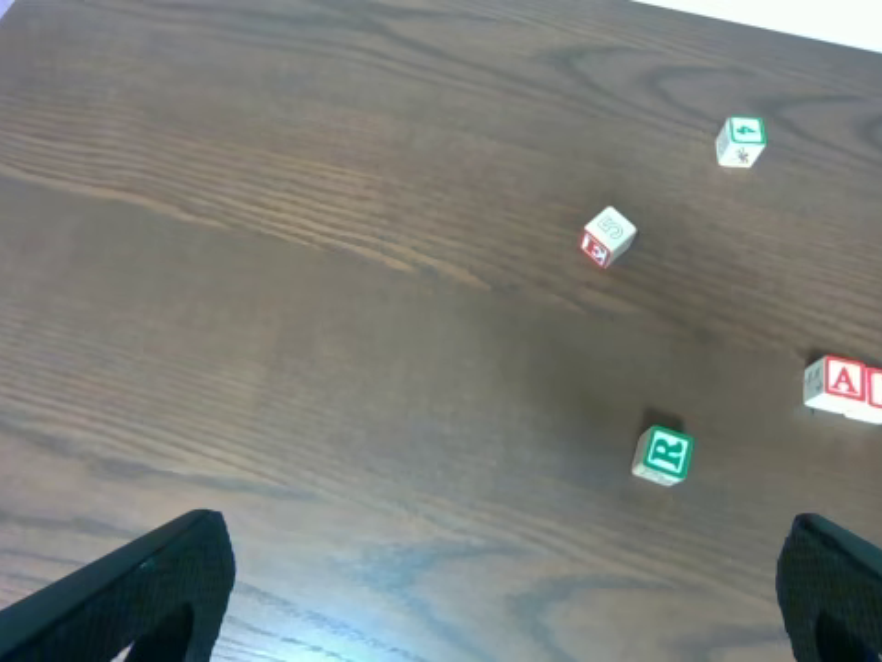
Does the green-lettered block at (666, 447) measure less than 2.6 inches from side to side? (Y/N)
Y
